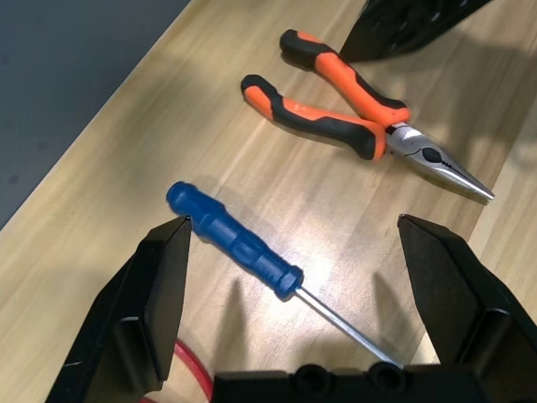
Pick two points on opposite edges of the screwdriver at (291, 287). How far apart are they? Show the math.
Physical size: about 13.5 cm
Edges: (170, 187), (365, 348)
Size in the image = sqrt((365 - 170)^2 + (348 - 187)^2) = 253 px
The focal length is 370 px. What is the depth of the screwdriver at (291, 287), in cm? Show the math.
Depth = focal length * physical size / size in the image = 370 * 13.5 / 253 = 19.7 cm
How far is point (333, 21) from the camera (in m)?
0.251
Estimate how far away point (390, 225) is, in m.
0.207
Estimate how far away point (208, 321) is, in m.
0.198
